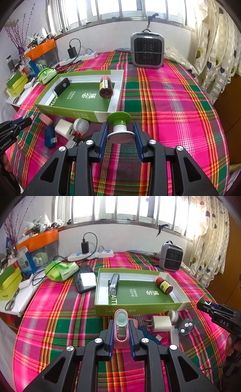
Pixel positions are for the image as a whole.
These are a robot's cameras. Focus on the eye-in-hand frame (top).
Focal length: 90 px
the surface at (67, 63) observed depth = 45.9 cm
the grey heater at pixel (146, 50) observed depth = 26.1 cm
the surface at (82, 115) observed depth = 16.3 cm
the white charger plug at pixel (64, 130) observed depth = 14.6 cm
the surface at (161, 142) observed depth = 13.3 cm
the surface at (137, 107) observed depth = 19.2 cm
